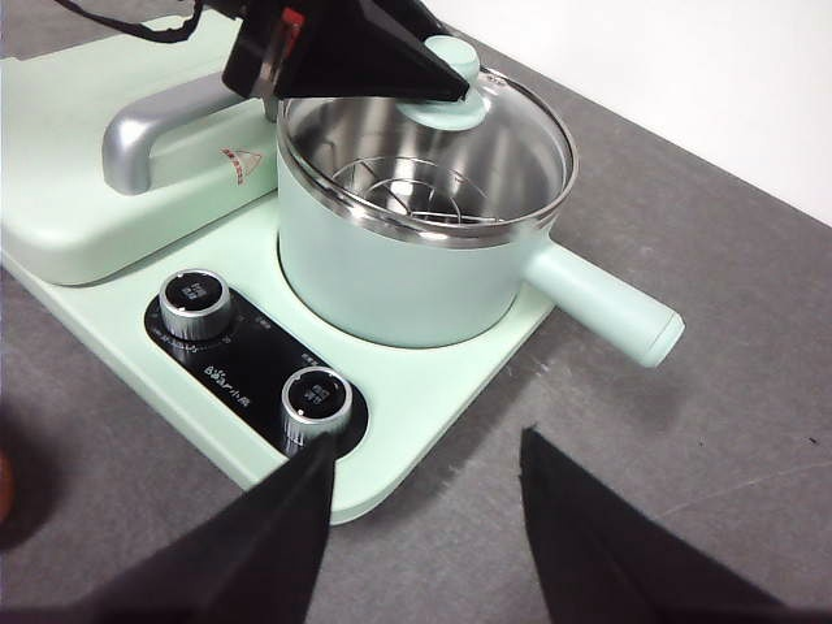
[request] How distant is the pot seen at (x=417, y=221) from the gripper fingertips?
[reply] about 5.9 in
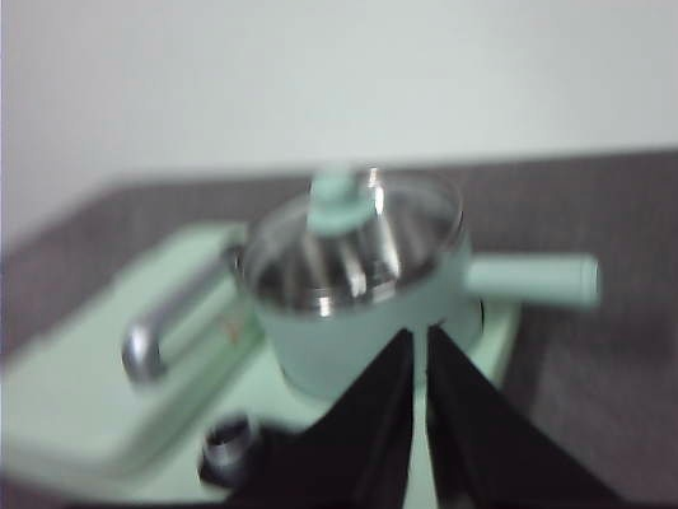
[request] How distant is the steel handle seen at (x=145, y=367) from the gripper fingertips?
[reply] about 12.2 in
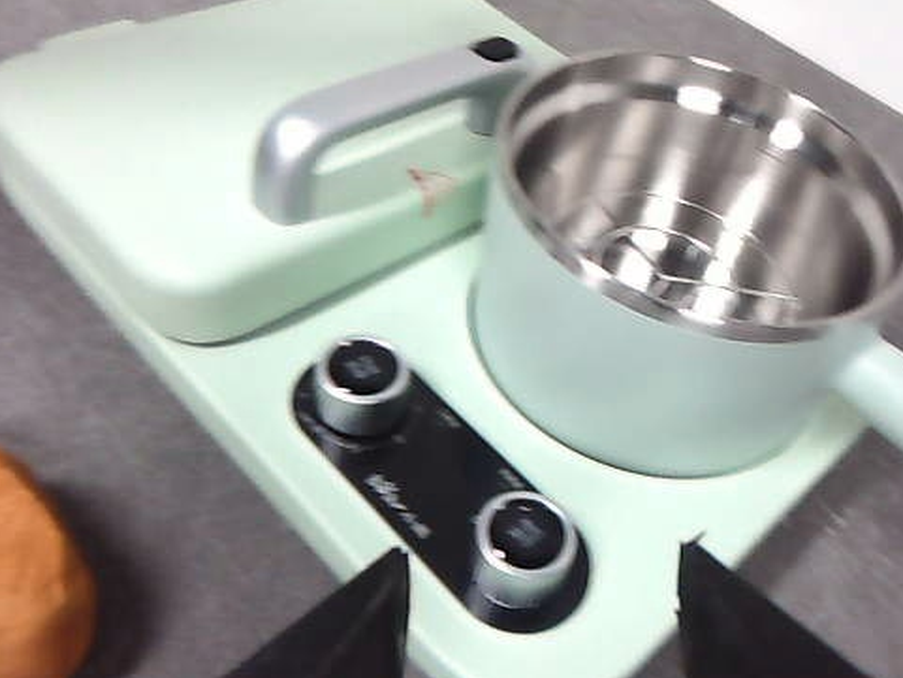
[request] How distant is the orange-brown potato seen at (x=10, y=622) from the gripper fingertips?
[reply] about 8.6 in
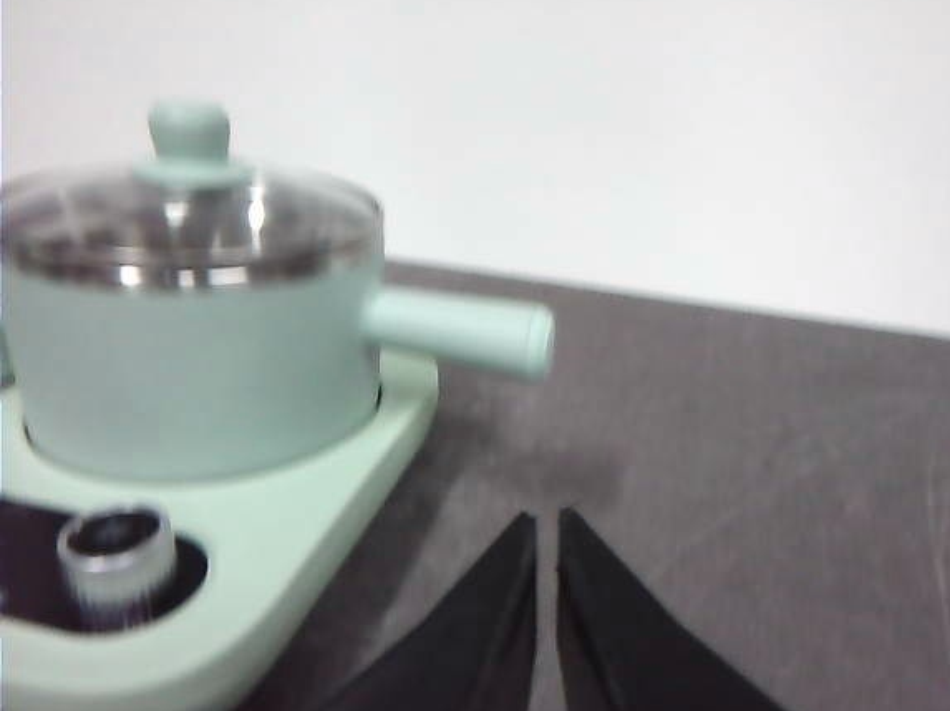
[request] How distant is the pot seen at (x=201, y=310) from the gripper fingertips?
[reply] about 7.8 in
